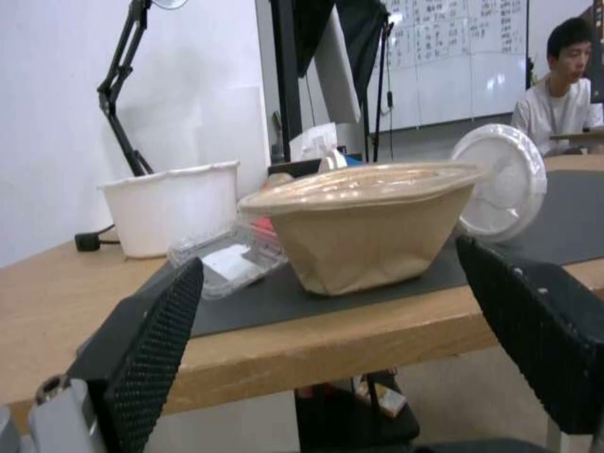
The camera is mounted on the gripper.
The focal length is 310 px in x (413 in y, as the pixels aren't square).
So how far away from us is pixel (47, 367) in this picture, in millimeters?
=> Pixel (47, 367) sits about 200 millimeters away.
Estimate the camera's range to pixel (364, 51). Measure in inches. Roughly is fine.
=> Around 53 inches.
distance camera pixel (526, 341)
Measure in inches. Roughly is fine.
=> It's 3 inches away.
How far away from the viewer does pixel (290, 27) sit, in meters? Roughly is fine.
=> Around 0.89 meters.
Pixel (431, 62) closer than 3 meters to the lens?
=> Yes.
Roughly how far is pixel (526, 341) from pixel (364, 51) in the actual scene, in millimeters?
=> Best guess: 1432 millimeters.
